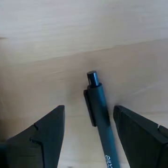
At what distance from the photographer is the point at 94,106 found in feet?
0.320

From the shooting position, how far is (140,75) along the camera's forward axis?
8.9 cm

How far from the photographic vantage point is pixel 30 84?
0.099 metres

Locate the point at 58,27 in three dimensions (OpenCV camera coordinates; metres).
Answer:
(-0.014, -0.032, 0.084)

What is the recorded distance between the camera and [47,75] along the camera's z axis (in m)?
0.096

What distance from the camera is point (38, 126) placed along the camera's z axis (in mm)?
68

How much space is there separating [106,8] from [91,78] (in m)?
0.038

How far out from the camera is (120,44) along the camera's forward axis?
0.084 metres

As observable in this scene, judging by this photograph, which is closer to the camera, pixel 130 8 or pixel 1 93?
pixel 130 8

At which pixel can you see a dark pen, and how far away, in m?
(100, 116), 0.100 m

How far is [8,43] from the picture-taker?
0.300ft

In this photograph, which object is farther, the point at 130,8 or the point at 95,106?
the point at 95,106

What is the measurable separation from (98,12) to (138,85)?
0.047m

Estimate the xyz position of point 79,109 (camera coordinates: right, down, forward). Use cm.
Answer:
(-0.3, 1.7, 10.1)

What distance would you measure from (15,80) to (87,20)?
61mm

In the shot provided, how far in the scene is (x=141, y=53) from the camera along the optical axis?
8.4 centimetres

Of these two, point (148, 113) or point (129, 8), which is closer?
point (129, 8)

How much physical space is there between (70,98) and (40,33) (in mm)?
44
